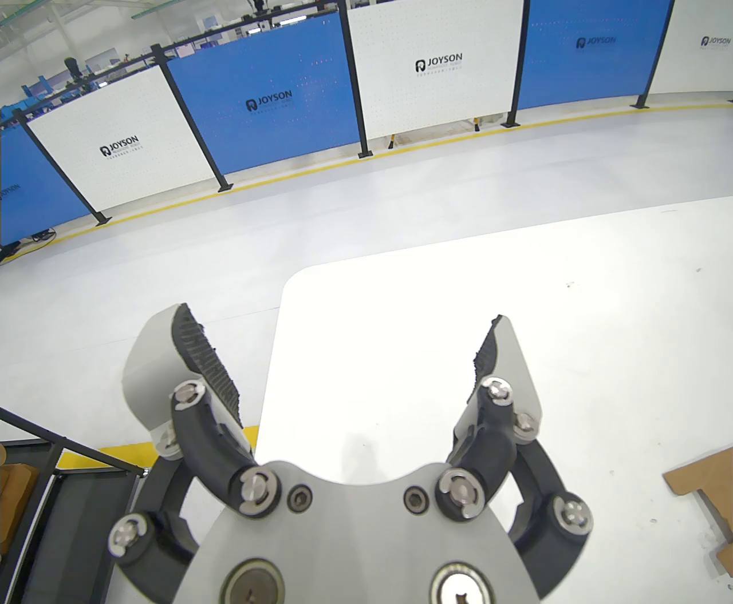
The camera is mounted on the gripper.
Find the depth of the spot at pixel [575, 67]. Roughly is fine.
about 86 inches
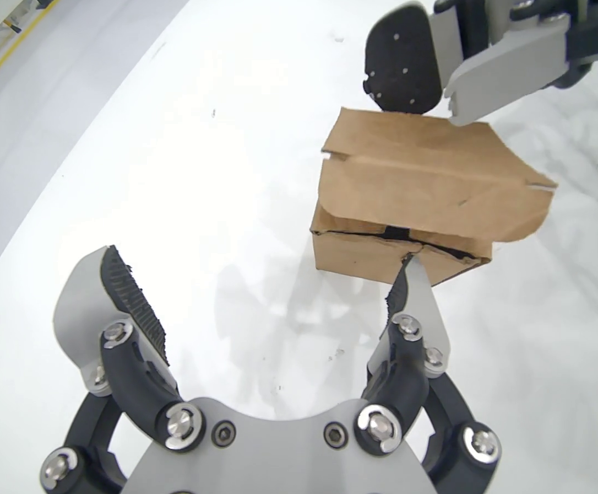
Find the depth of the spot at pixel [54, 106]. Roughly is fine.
about 51 inches
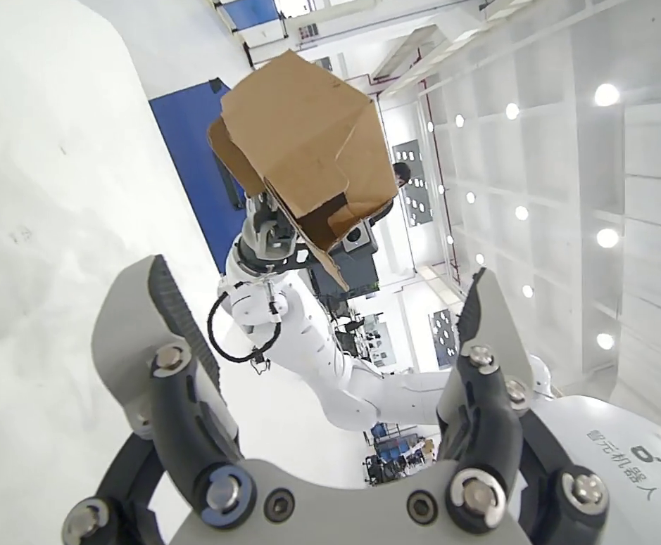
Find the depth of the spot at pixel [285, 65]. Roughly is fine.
about 10 inches
